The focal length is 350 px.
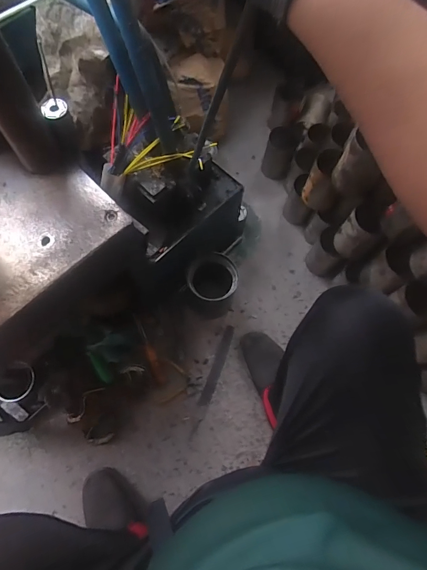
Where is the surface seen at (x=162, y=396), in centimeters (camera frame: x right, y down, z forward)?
(-12.7, 27.5, 86.7)

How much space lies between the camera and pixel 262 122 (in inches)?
46.91

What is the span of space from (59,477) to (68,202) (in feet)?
2.071

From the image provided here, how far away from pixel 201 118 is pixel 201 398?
796mm

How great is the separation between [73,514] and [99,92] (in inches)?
34.50

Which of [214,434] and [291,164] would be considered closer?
[214,434]

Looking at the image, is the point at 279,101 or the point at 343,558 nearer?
the point at 343,558

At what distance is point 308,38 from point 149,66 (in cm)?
38.7

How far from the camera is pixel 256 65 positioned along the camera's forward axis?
1.151m

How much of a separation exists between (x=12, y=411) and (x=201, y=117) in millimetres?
926

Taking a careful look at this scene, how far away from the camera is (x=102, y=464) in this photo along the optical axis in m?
0.818

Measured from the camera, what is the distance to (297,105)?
1094 millimetres

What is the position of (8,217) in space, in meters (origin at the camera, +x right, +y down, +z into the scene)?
(-0.313, -0.104, 0.533)

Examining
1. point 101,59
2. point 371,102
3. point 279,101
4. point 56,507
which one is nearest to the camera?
point 371,102

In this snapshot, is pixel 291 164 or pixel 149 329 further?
pixel 291 164

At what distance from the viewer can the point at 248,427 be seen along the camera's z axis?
88.4 centimetres

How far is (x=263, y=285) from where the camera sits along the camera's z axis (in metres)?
0.996

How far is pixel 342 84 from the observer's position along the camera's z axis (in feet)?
0.830

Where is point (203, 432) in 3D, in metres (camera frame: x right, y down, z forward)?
(-0.024, 0.364, 0.862)

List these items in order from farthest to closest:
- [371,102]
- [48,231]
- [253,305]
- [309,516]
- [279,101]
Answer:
[279,101]
[253,305]
[48,231]
[309,516]
[371,102]

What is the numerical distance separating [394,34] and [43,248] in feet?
1.597

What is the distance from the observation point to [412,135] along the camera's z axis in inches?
9.38

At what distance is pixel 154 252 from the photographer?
2.361 feet
